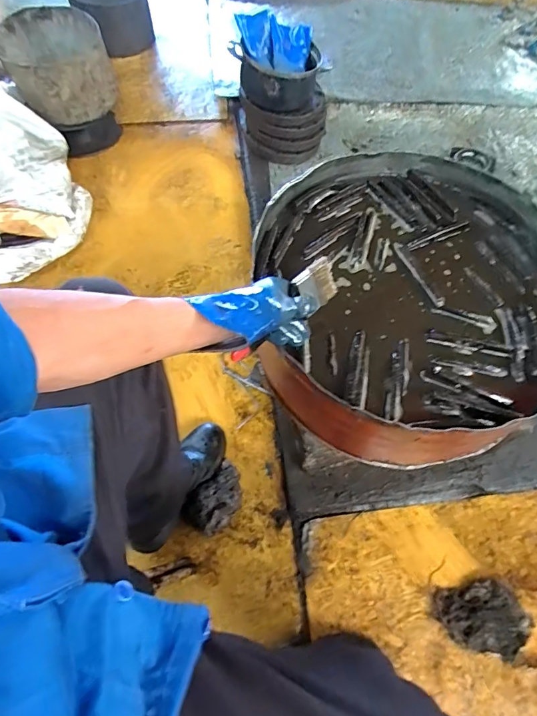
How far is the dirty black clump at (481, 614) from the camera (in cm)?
84.8
